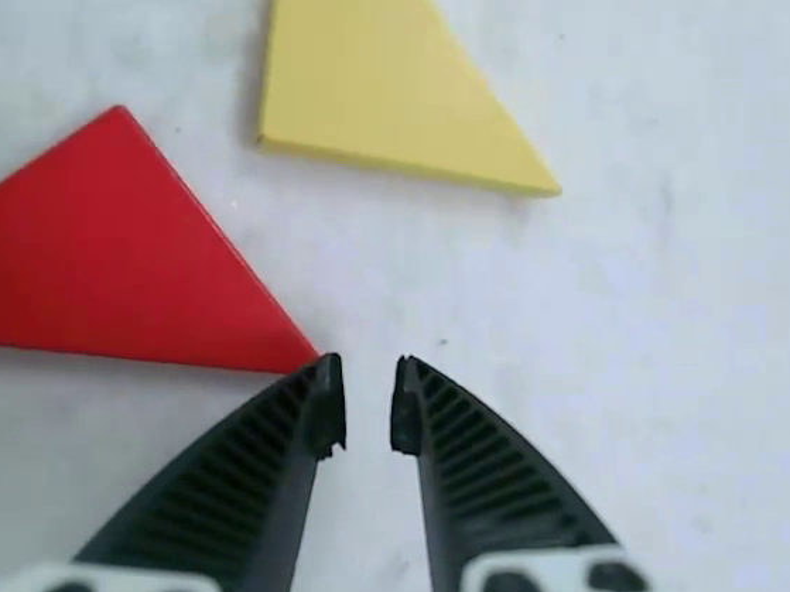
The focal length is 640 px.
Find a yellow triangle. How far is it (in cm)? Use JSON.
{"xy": [373, 85], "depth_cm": 13.8}
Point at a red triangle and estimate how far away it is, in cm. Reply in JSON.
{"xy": [91, 255], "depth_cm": 12.5}
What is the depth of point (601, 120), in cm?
16.2
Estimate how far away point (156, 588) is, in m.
0.075
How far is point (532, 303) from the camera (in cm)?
15.7
